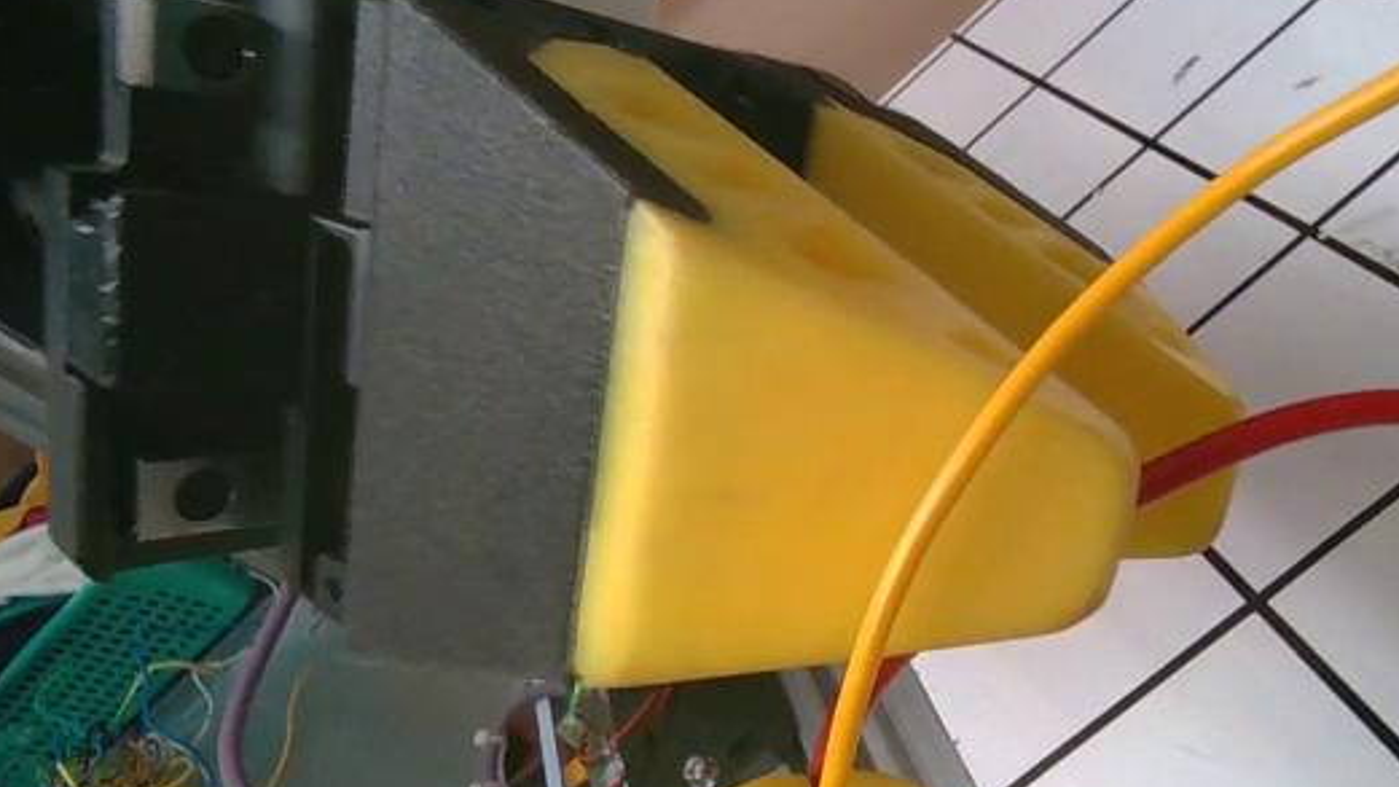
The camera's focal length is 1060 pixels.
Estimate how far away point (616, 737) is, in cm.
42.4
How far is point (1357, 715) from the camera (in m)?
0.26
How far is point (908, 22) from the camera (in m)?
0.67
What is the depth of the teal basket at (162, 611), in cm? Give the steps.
Real size ≈ 8.1 cm
Opposite edges: (42, 633), (124, 724)
Size in the image = √((124 - 42)² + (724 - 633)²) = 122 px
Depth = focal length × real size / size in the image = 1060 × 8.1 / 122 = 70.4 cm
